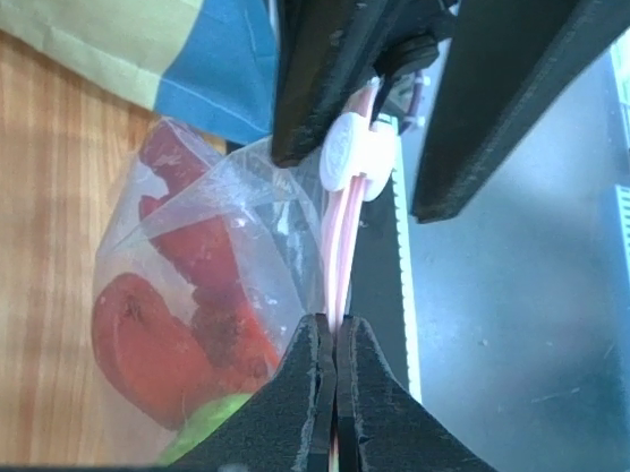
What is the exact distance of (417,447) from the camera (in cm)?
8.3

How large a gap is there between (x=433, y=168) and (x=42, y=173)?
33.3 centimetres

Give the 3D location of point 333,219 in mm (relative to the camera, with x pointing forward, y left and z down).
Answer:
(145, -4, -3)

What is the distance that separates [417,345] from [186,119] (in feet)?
0.841

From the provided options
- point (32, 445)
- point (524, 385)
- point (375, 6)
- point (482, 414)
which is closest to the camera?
point (375, 6)

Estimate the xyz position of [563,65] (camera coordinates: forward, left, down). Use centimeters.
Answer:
(14.6, -5.0, -3.4)

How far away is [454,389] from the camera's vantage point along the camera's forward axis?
1.958ft

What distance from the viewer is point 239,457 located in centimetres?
8.1

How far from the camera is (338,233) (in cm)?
14.4

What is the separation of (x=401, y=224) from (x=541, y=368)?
20.2cm

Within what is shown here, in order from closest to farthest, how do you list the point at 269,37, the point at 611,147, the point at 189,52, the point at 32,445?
the point at 32,445 → the point at 189,52 → the point at 269,37 → the point at 611,147

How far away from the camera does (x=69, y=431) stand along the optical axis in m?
0.416

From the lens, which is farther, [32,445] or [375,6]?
[32,445]

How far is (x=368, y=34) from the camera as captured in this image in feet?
0.449

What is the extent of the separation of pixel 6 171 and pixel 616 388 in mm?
607

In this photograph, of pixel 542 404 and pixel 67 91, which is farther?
pixel 542 404

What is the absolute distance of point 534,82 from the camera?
0.147 metres

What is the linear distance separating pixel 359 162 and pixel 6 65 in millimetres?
371

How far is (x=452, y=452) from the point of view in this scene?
0.268 ft

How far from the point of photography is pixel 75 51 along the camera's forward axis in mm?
432

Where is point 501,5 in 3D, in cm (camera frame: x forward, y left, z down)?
(16.0, -4.1, -5.1)

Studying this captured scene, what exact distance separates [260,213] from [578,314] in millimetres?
620

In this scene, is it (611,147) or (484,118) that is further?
(611,147)
